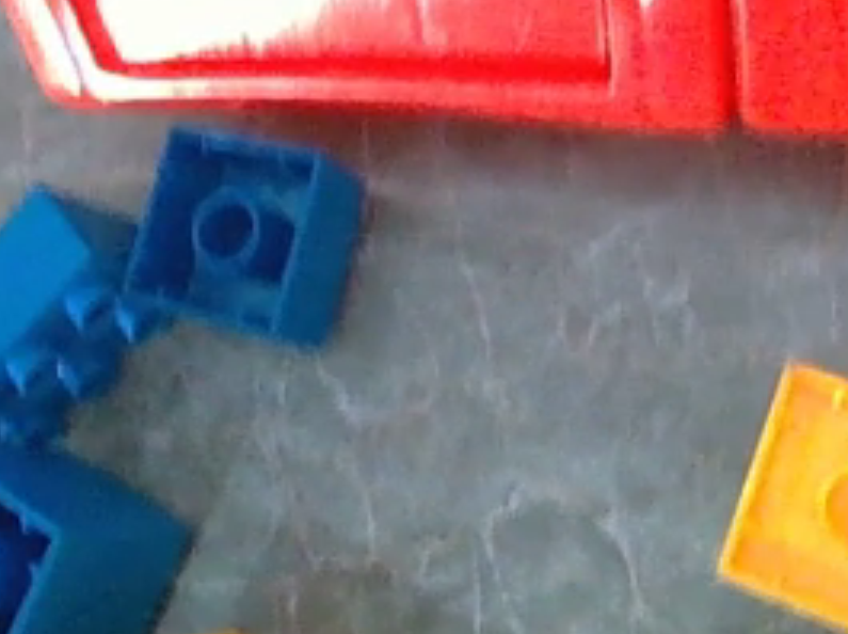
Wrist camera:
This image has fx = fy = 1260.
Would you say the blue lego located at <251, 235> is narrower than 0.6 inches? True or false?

False.

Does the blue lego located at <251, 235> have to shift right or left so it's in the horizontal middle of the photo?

right

